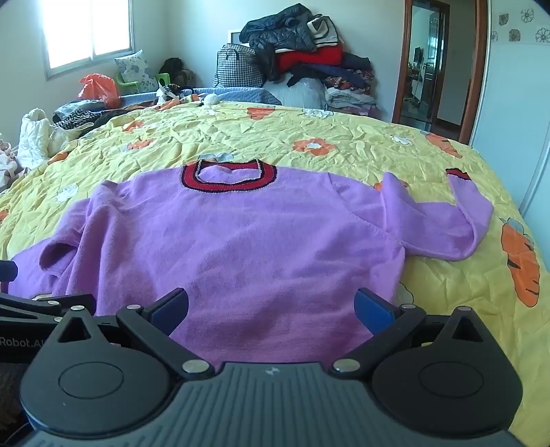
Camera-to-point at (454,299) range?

23.5 cm from the camera.

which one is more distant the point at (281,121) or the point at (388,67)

Looks like the point at (388,67).

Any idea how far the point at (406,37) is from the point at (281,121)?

The distance is about 214.5 cm.

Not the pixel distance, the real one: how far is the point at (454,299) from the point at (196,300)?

Looks like 28.6 cm.

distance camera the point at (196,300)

24.6 cm, roughly.

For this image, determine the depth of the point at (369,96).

193.4 cm or so.

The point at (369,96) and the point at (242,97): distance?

They're about 143.6 cm apart.

